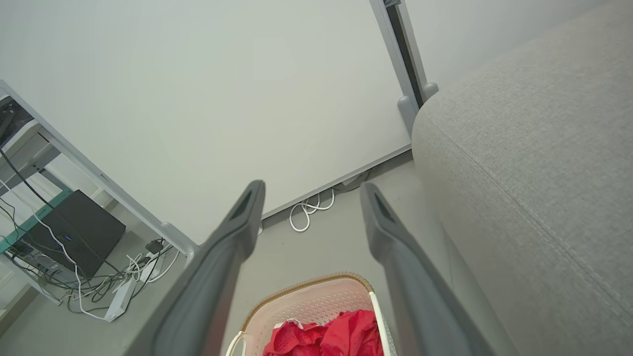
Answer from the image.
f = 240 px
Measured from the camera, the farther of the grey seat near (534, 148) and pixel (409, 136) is pixel (409, 136).
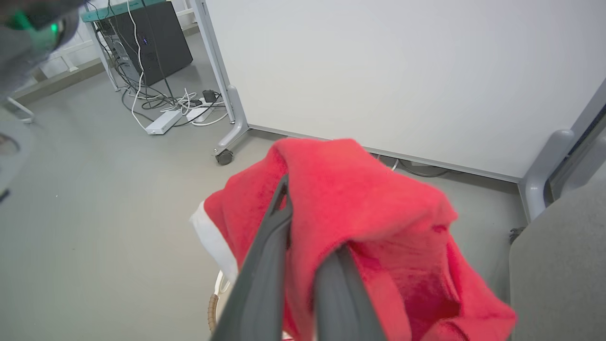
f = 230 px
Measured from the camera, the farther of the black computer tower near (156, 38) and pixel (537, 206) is the black computer tower near (156, 38).
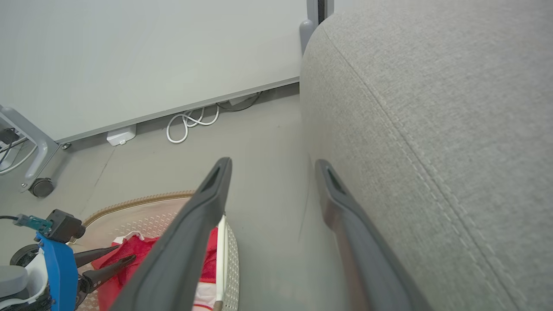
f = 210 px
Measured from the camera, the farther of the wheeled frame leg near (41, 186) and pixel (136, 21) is the wheeled frame leg near (41, 186).
